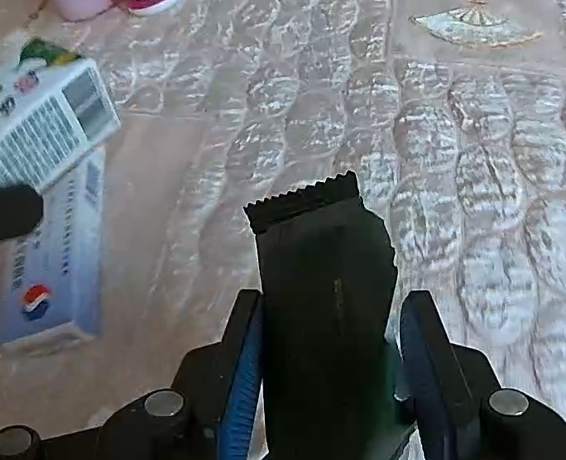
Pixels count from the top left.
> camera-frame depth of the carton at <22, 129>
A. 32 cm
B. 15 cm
B
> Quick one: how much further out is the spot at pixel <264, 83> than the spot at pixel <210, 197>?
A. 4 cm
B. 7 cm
A
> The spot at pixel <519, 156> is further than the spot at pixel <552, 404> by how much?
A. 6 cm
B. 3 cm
A
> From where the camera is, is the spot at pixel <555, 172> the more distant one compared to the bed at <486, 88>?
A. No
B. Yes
A
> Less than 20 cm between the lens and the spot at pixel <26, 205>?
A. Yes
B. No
A
